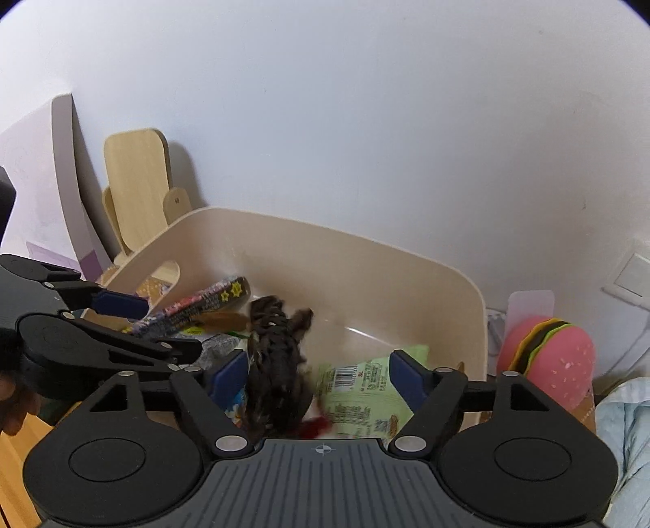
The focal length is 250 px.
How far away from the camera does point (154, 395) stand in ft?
0.223

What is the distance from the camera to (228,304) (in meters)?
0.241

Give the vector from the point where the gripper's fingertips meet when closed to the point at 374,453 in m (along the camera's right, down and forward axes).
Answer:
(0.013, 0.012, -0.076)

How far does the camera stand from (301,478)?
45 mm

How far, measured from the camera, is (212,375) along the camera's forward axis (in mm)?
89

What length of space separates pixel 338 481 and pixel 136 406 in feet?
0.226

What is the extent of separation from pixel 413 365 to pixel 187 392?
3.63 inches

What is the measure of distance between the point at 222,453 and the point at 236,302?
0.208 meters

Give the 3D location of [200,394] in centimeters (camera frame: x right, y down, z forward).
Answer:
(-4.4, 4.4, 7.4)

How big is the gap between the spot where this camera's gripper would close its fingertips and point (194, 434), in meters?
0.084

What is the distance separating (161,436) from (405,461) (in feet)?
0.225

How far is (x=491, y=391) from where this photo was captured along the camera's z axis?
0.238 ft

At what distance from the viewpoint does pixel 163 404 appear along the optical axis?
68 millimetres

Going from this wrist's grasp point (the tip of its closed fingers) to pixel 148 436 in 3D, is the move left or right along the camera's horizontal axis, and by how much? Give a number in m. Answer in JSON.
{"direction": "left", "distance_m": 0.052}

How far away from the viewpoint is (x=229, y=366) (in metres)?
0.099

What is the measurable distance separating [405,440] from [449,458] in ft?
0.047

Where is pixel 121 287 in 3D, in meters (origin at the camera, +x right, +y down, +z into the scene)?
(-0.181, 0.014, 0.170)

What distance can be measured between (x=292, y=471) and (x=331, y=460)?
0.011 metres

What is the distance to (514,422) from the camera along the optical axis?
52mm

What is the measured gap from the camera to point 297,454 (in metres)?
0.053

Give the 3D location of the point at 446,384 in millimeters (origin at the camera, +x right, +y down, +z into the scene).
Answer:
(47, 43, 81)
